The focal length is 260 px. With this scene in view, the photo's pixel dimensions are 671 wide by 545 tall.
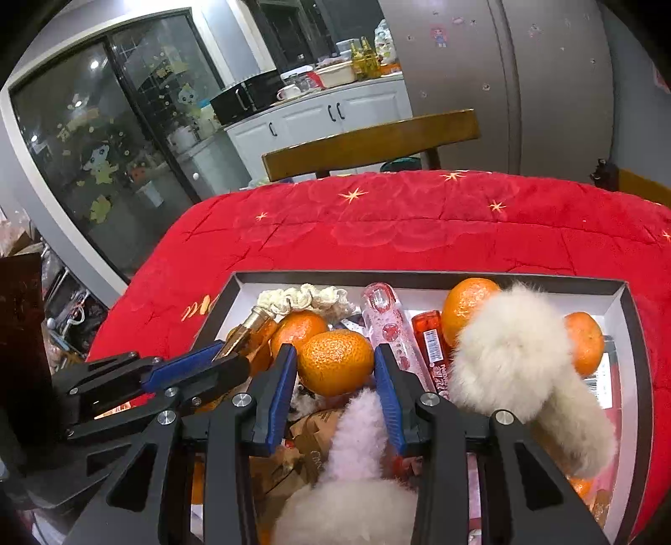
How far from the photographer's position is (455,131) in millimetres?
443

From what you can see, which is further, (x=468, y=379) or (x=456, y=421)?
(x=468, y=379)

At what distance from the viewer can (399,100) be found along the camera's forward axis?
108.9 cm

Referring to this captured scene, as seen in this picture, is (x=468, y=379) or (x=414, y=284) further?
(x=414, y=284)

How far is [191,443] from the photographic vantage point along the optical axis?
0.060 m

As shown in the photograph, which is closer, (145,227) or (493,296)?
(493,296)

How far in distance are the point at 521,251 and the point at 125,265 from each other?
1732 millimetres

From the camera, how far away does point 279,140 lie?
4.989 feet

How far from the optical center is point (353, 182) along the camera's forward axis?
323 mm

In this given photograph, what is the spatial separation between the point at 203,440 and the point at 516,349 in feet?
0.357

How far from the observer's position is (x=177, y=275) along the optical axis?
32.9 cm

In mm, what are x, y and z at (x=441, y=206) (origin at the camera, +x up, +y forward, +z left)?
(81, 242, -111)

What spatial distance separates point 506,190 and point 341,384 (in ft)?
0.874

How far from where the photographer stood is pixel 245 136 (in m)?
1.560

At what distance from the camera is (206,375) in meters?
0.116

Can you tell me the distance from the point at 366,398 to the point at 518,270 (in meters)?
0.162

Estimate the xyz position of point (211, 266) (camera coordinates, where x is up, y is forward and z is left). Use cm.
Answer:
(2.3, 30.6, 15.9)
